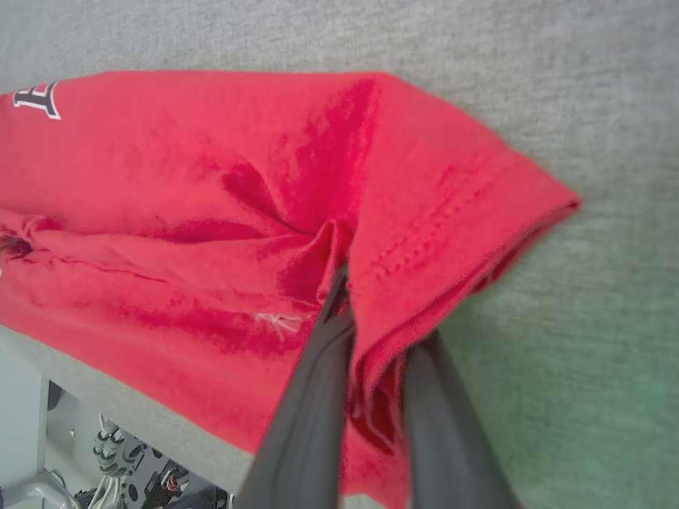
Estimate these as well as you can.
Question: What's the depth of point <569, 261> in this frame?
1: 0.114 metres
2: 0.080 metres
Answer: 2

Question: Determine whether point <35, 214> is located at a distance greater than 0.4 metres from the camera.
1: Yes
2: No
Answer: 2

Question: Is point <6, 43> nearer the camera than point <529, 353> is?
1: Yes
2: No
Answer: 2

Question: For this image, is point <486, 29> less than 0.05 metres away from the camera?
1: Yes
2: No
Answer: 2

